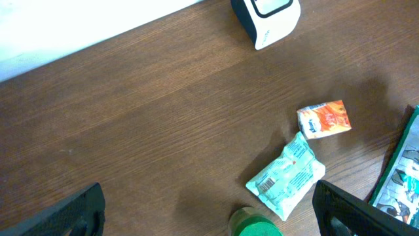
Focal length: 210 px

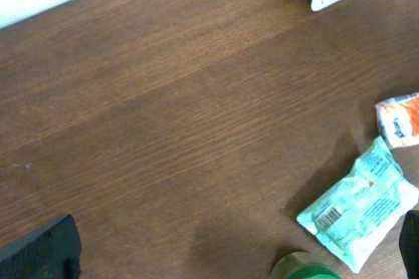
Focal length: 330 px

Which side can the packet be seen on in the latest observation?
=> right
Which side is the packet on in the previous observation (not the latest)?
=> right
